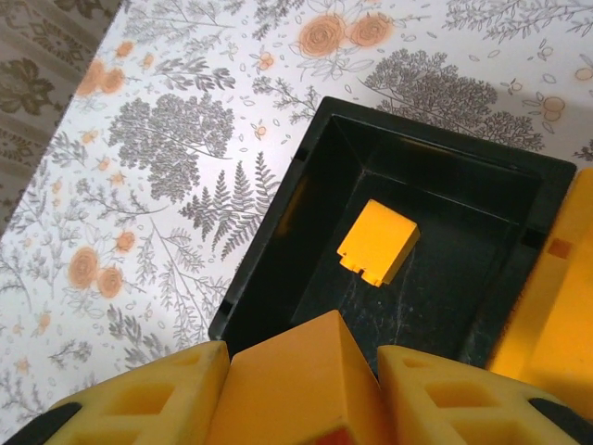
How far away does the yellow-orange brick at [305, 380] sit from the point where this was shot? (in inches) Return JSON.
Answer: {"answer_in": 2.9}
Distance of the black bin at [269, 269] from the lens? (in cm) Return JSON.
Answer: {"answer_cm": 19.9}
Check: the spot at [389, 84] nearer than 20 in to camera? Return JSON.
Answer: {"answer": true}
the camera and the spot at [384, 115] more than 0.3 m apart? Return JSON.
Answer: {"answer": false}
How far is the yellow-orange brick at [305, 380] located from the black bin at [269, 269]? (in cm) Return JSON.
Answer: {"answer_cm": 12.6}
